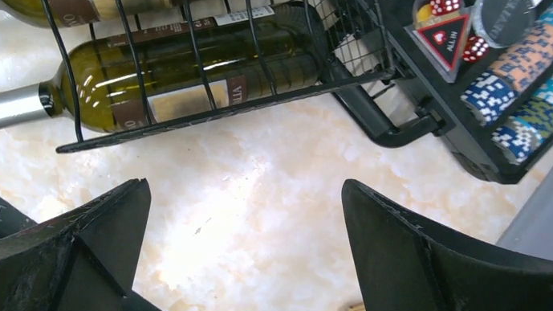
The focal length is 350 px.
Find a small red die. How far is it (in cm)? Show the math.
Location: (477, 46)
Opposite edges: (472, 61), (480, 37)
Size in pixels = sqrt((480 - 472)^2 + (61 - 37)^2) = 25 px
Actual size: about 2.2 cm
Depth = focal length * actual size / size in pixels = 350 * 2.2 / 25 = 30.8 cm
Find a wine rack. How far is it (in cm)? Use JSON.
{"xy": [352, 19], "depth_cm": 31.3}
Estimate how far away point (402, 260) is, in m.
0.089
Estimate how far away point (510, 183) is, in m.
0.337
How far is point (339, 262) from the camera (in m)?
0.370
